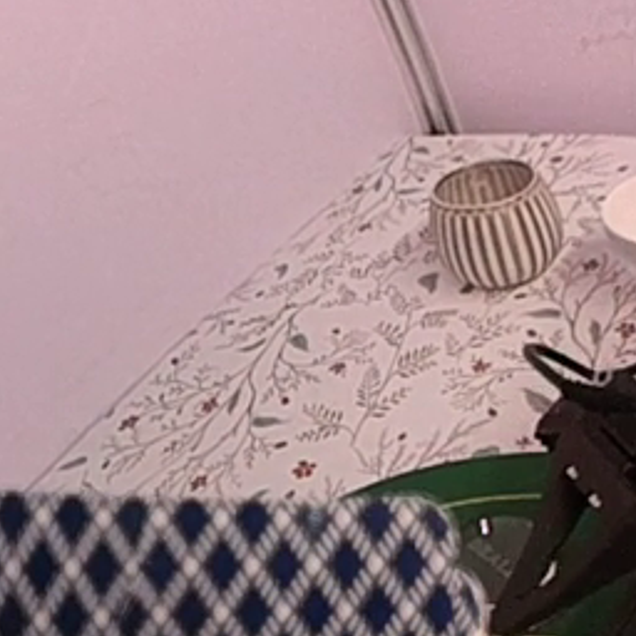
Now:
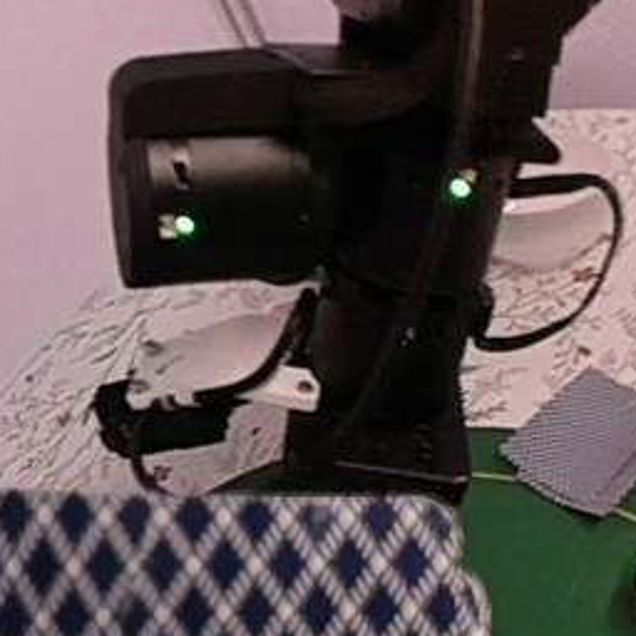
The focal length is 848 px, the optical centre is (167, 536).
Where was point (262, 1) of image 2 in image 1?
[422, 5]
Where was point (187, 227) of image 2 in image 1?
moved
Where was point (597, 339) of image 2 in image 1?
out of view
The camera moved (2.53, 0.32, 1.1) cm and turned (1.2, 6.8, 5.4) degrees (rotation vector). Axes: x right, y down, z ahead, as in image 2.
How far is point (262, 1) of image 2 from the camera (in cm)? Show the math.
Same point in image 1: (422, 5)
Lens distortion: too large to triangulate
Depth by eye ≈ 79.3 cm
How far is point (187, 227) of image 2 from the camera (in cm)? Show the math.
Same point in image 1: it moved, so can't triangulate
Depth by eye ≈ 21.9 cm
